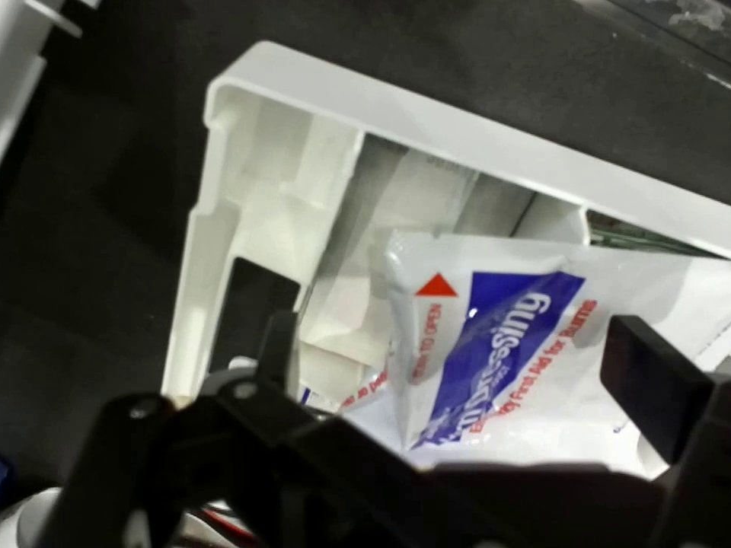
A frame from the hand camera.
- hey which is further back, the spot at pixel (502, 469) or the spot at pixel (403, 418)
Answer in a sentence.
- Ranking the spot at pixel (502, 469) and the spot at pixel (403, 418) by depth, the farther comes out as the spot at pixel (403, 418).
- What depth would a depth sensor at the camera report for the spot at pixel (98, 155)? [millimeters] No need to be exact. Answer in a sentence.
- Looking through the camera, the spot at pixel (98, 155) is about 209 mm away.
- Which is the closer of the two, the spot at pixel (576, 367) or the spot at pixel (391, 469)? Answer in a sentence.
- Comparing the spot at pixel (576, 367) and the spot at pixel (391, 469), the smaller distance from the camera belongs to the spot at pixel (391, 469).
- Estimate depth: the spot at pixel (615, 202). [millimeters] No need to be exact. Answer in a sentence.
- From the viewpoint of this photo, the spot at pixel (615, 202) is 165 mm away.
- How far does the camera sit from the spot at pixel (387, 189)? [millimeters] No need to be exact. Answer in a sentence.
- The camera sees the spot at pixel (387, 189) at a depth of 186 mm.
